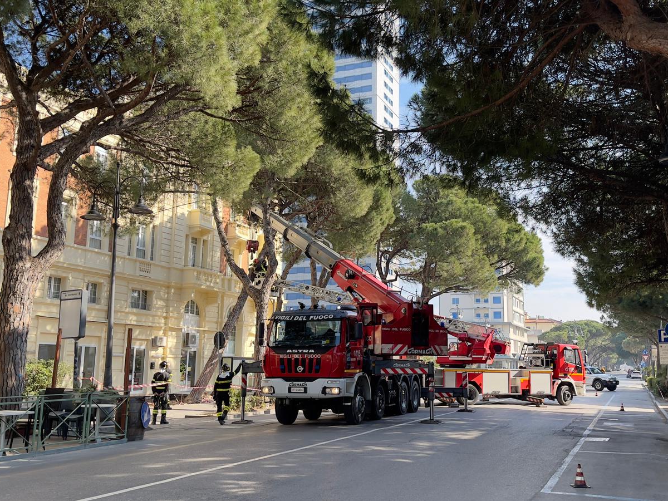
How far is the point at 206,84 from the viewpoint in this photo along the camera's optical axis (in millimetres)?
12717

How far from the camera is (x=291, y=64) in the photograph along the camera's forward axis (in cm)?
1651

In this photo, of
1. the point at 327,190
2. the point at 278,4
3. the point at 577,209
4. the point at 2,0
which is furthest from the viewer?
the point at 327,190

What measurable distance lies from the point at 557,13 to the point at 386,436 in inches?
350

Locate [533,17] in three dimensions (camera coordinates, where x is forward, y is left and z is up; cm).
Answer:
(967, -304, 356)

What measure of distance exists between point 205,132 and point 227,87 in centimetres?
289

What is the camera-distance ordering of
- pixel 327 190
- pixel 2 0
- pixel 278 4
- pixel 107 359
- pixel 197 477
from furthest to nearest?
pixel 327 190 → pixel 107 359 → pixel 278 4 → pixel 2 0 → pixel 197 477

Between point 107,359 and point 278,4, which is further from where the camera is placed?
point 107,359

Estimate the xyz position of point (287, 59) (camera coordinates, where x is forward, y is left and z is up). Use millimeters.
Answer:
(16390, 1164, 4819)

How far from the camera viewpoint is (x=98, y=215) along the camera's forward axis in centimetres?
1758

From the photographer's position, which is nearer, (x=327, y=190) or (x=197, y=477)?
(x=197, y=477)

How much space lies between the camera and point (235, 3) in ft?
44.2

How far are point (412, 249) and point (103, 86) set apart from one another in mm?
21838

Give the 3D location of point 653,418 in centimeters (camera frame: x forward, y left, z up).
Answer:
(2054, -1048, -554)

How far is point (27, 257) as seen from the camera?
13.3 metres

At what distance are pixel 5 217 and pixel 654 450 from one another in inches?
874

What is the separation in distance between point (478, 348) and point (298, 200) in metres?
9.58

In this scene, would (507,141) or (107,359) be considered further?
(107,359)

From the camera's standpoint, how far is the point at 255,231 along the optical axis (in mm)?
30769

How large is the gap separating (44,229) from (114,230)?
9.21 m

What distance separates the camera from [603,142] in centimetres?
1418

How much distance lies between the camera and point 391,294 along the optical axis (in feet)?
61.5

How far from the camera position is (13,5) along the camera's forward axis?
10.9 m
